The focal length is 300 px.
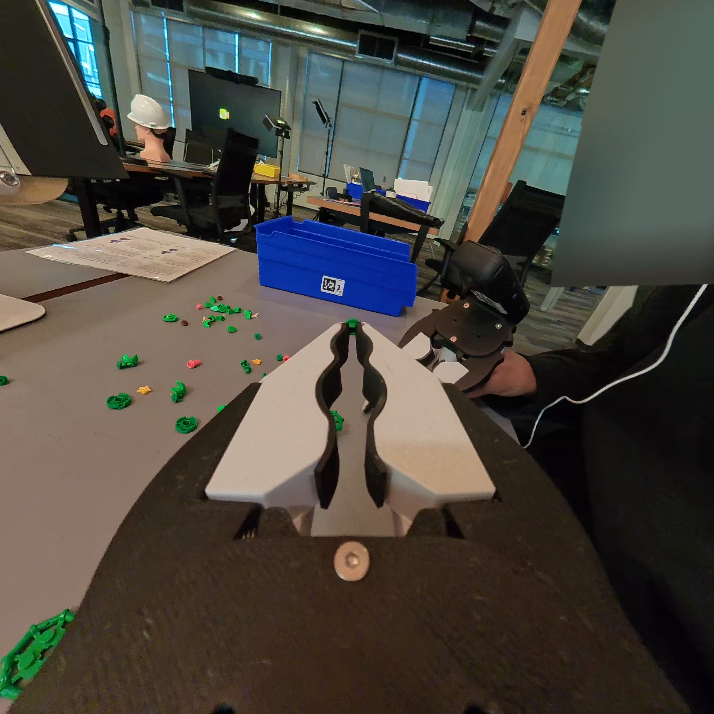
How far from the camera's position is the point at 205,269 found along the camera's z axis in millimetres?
564

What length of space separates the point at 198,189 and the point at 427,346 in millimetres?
2567

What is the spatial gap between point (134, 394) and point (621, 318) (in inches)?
20.18

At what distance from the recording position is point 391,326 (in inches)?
20.41

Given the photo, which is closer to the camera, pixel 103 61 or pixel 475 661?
pixel 475 661

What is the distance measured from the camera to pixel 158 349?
330mm

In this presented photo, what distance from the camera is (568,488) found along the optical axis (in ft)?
0.890

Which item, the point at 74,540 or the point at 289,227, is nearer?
the point at 74,540

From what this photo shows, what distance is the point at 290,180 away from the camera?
3.945m

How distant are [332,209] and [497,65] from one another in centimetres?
374.9

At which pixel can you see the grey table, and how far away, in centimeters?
(77, 463), 20.4 centimeters

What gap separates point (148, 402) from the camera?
0.858ft

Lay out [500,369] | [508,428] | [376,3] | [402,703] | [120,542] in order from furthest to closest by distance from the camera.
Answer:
[376,3] > [508,428] > [500,369] > [120,542] > [402,703]

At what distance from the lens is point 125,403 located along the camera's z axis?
0.823ft

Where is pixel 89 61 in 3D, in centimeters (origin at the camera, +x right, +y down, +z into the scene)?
(-441.6, -487.0, 494.4)

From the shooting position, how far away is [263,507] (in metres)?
0.063

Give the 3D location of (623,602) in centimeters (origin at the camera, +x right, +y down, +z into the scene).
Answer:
(16.7, 15.4, 18.8)

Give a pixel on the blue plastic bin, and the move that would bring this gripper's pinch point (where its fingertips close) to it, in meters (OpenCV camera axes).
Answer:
(336, 266), offset (-0.036, -0.141, 0.364)

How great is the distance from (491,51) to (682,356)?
5871mm
